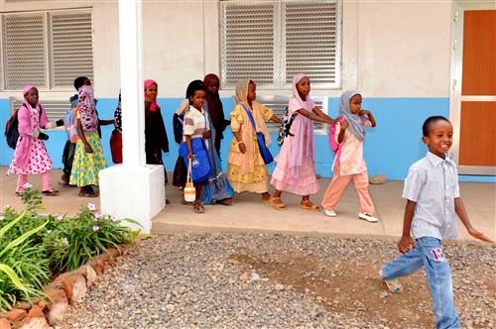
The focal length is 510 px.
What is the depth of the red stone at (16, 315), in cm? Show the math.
Endpoints: (7, 314), (26, 314)
Real size ≈ 11.5 cm
Size in the image = 26 − 7 = 19 px
Distance = focal length × real size ÷ size in the image = 510 × 11.5 ÷ 19 = 308.7 cm
